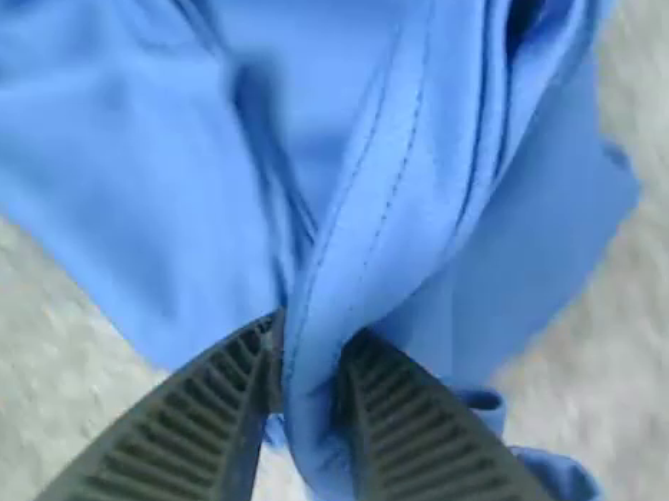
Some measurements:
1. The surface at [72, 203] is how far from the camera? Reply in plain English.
The surface at [72, 203] sits about 0.185 m away.
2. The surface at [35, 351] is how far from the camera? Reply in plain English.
The surface at [35, 351] sits about 0.214 m away.
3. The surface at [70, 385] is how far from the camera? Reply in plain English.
The surface at [70, 385] sits about 0.218 m away.
